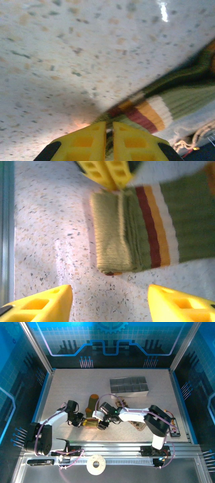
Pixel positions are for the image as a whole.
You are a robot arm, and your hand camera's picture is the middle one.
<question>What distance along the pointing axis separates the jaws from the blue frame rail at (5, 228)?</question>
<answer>8.3 centimeters</answer>
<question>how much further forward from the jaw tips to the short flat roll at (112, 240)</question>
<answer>4.6 centimeters</answer>
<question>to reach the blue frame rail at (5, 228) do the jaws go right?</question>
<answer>No</answer>
